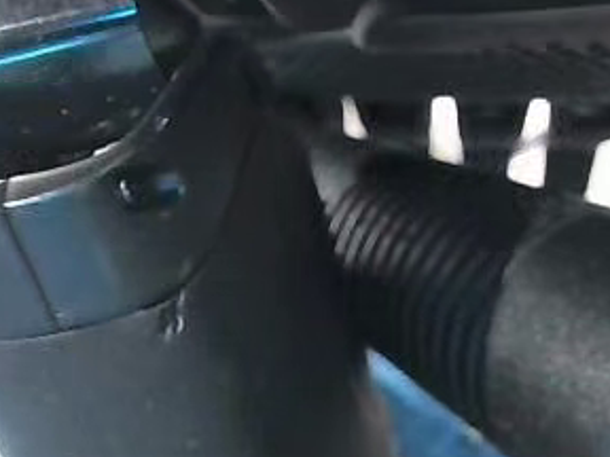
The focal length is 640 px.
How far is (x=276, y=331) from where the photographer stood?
6.9 cm

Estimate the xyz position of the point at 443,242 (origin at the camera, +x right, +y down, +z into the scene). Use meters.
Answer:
(0.016, 0.002, 0.075)

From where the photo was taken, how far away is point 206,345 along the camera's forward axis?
6.5 cm

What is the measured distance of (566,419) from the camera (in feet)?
0.19

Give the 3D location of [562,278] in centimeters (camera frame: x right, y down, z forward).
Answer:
(2.7, 0.5, 6.4)

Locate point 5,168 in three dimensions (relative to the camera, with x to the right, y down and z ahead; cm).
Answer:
(-2.7, -0.5, 6.5)

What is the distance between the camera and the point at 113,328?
6.4 centimetres

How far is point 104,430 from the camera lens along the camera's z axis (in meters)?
0.07

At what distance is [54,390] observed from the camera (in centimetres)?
6.6

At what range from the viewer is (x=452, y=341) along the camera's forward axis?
6.9cm

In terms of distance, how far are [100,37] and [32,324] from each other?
27 millimetres

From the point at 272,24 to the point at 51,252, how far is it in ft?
0.10

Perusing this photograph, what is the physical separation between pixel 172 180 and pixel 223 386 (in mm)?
21

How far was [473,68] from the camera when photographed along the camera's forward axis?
0.07 meters

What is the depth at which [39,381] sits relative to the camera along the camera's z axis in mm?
66
